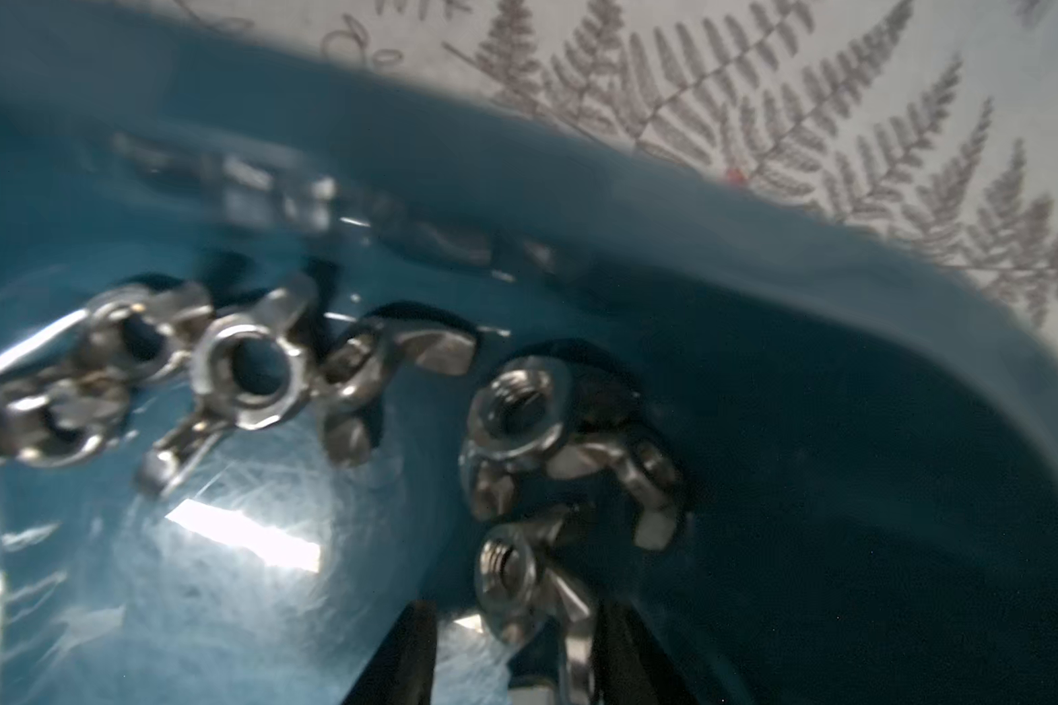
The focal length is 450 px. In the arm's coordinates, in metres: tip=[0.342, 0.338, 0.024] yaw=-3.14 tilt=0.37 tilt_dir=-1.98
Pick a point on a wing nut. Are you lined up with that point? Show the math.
Wing nut: at (579, 644)
Going straight down, the gripper lands at: (519, 626)
Error right in the picture ≈ 0.011 m
Error up in the picture ≈ 0.001 m
Picture right, in the arm's axes = (cos(yaw), sin(yaw)) = (cos(-3.14), sin(-3.14)) = (-1.000, -0.002)
Picture up, in the arm's axes = (-sin(yaw), cos(yaw)) = (0.002, -1.000)
Move = error right · picture right + error up · picture up = 0.011 · (-1.000, -0.002) + 0.001 · (0.002, -1.000) = (-0.011, -0.001) m
Target = tip + move = (0.342, 0.338) + (-0.011, -0.001) = (0.331, 0.337) m
Distance to move = √((-0.011)² + (-0.001)²) = 0.011 m
Lined up (within 0.02 m)? 0.011 < 0.02, so yes
